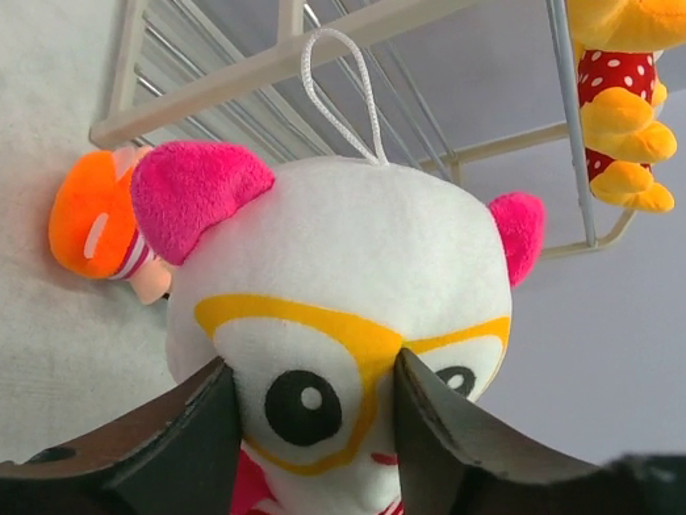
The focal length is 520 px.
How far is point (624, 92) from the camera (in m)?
0.400
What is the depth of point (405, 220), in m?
0.137
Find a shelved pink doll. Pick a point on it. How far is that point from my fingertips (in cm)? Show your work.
Where the fingertips would meet: at (321, 357), depth ≈ 14.9 cm
Shelved pink doll: at (320, 266), depth ≈ 12.8 cm
Forward = object depth - fingertip depth = 12.8 - 14.9 = -2.1 cm
Right of the fingertips ≈ 0.0 cm
Down from the fingertips ≈ -2.5 cm
Straight-line distance = √(forward² + right² + down²) = √((-2.1)² + 0.0² + (-2.5)²) = 3.3 cm
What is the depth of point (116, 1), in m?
0.462
